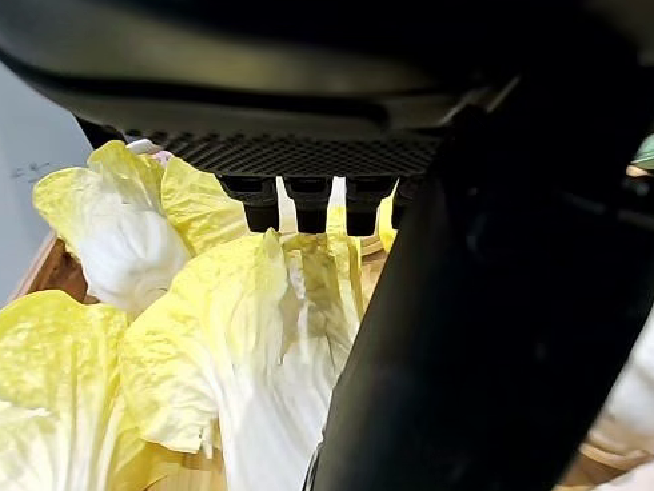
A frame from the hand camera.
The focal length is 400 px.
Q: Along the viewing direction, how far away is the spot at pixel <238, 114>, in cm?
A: roughly 6.3 centimeters
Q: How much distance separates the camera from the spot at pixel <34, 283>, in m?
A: roughly 0.293 meters
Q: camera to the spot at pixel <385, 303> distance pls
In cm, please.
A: roughly 6.2 centimeters
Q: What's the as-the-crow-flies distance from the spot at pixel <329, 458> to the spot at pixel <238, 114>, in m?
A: roughly 0.059 meters
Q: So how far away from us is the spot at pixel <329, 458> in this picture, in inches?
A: roughly 2.7 inches
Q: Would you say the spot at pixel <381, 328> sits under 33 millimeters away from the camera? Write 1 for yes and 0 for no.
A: 0
